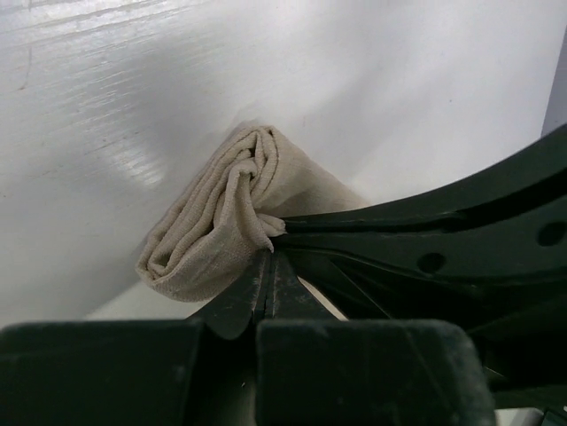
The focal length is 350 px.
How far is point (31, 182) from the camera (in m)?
0.108
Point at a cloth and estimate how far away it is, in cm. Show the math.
Position in the image: (259, 181)
Edge pixels: (136, 268), (314, 162)
Span in the image = sqrt((314 - 136)^2 + (268 - 162)^2) = 207 px
Real span ≈ 8.6 cm
Depth = focal length * real span / span in the image = 350 * 8.6 / 207 = 14.5 cm
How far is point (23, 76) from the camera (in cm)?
9.9
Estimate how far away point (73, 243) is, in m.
0.122
